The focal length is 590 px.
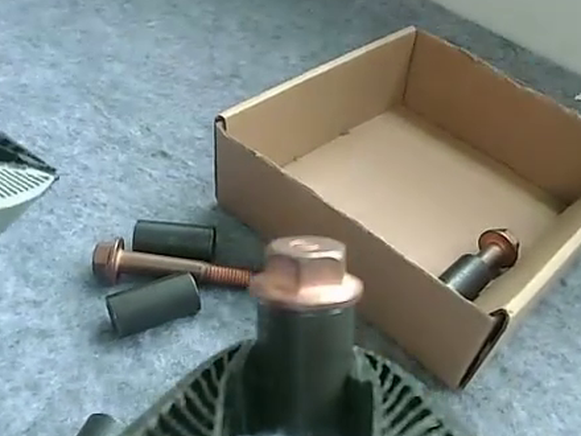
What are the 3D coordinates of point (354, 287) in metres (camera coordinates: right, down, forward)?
(0.011, 0.012, 0.105)

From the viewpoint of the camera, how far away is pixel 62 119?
0.341m

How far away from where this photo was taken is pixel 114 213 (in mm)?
292

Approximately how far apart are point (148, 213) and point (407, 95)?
0.587ft

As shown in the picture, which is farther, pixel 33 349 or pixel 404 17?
pixel 404 17

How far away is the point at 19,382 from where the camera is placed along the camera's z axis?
0.742ft

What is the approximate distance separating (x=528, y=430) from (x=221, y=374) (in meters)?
0.167

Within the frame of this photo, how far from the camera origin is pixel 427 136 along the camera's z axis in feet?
1.178

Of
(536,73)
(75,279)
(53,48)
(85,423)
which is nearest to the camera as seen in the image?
(85,423)

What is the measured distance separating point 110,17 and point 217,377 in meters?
0.374

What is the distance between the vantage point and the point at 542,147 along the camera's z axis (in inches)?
12.71

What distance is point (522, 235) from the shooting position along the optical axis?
305 mm

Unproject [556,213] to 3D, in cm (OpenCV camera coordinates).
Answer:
(14.7, -0.3, 32.1)

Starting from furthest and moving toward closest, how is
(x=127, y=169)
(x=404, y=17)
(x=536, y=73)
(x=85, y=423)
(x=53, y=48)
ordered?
(x=404, y=17) → (x=536, y=73) → (x=53, y=48) → (x=127, y=169) → (x=85, y=423)

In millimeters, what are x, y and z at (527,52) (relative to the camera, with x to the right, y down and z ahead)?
(183, -128, 455)

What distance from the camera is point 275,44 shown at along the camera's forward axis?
427 mm

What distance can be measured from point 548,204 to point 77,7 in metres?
0.339

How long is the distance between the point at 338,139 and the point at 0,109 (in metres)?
0.186

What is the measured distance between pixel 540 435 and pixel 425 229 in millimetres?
114

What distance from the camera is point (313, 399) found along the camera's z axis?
0.107 m

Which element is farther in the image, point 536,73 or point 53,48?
point 536,73

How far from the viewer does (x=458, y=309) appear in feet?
0.690

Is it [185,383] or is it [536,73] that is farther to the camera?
[536,73]
